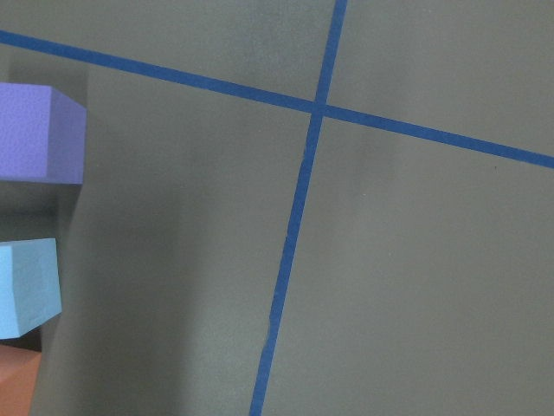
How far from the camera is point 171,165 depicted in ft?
1.077

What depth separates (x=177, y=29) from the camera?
329 millimetres

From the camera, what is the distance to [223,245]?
332 mm

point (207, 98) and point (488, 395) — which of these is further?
point (488, 395)

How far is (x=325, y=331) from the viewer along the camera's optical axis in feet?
1.117

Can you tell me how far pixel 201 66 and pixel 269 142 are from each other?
0.277 ft

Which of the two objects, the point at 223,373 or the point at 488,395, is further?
the point at 488,395

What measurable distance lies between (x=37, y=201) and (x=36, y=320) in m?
0.095

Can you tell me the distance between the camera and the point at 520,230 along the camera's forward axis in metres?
0.357

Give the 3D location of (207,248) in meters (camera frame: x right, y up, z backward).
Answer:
(-0.058, -0.035, -0.331)

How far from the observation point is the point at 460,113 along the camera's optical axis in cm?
35.2

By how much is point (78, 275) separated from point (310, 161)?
0.693ft

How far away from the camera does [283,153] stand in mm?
337

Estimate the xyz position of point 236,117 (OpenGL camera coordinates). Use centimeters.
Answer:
(-3.4, 7.4, -33.4)

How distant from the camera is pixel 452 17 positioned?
1.152 ft

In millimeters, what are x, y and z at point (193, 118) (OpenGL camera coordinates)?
(-69, 73, -330)

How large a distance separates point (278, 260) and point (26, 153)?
0.198 metres

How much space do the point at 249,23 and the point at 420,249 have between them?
241 millimetres

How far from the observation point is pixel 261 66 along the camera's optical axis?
336 millimetres

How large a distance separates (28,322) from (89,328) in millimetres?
57
